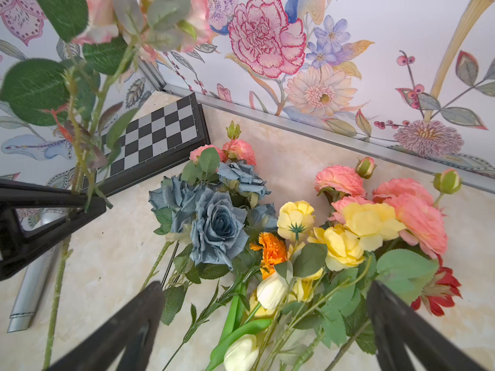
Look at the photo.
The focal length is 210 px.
the red bloom near (x=439, y=290) z-depth: 9.3 inches
the red bloom near (x=439, y=290) sideways correction: Right: 7.8 inches
